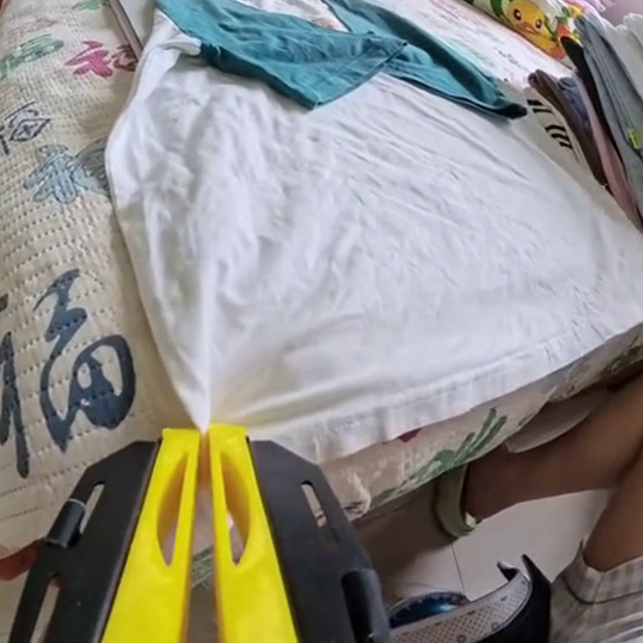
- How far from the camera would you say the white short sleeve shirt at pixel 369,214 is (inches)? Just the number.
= 10
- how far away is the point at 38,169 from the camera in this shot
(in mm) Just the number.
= 218
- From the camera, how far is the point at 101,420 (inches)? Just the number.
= 6
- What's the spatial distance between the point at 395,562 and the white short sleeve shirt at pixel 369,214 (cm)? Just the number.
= 66
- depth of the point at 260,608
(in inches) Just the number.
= 2
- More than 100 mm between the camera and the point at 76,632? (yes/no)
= No.
